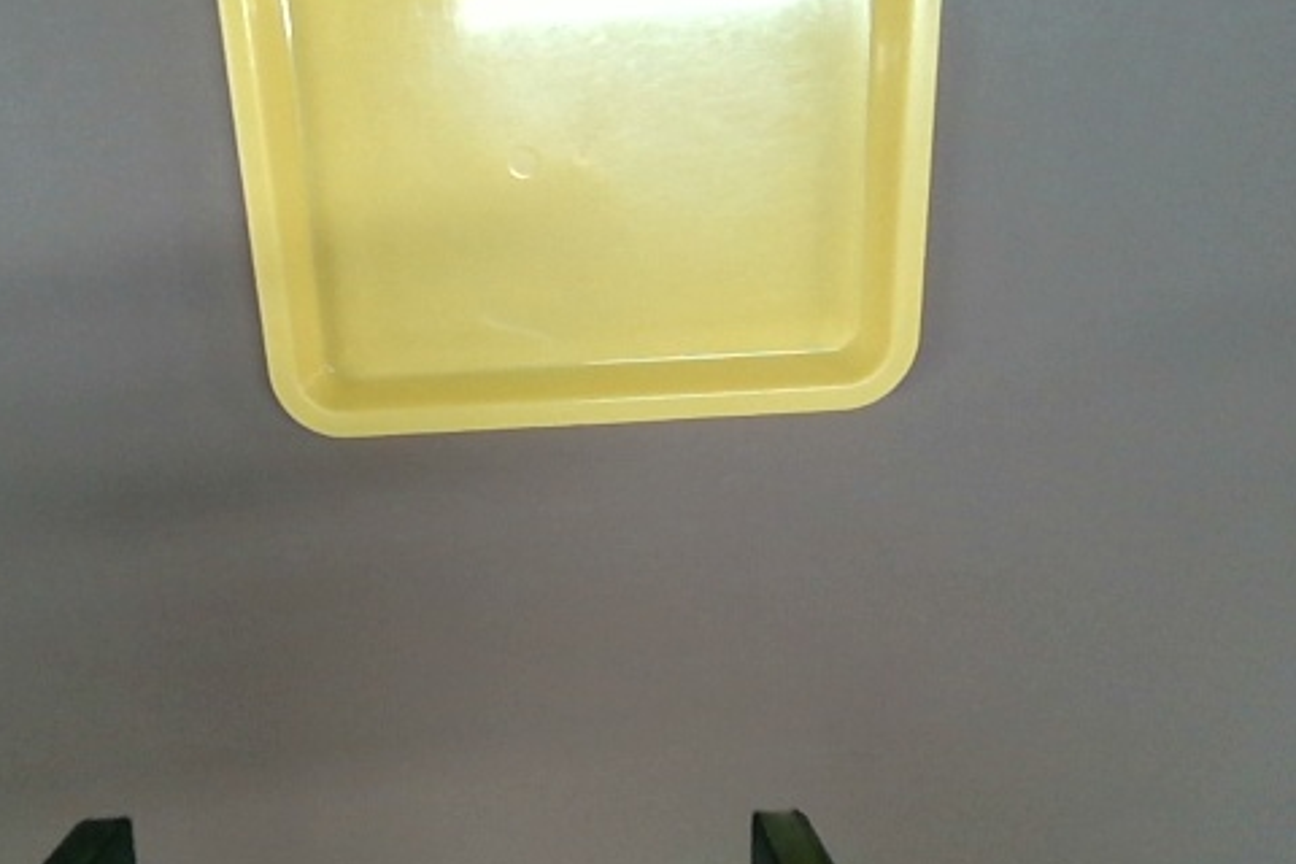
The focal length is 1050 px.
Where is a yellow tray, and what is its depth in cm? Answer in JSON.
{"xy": [589, 117], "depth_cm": 52.0}
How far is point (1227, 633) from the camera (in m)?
0.608
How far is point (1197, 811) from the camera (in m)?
0.649
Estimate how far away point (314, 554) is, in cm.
59.8
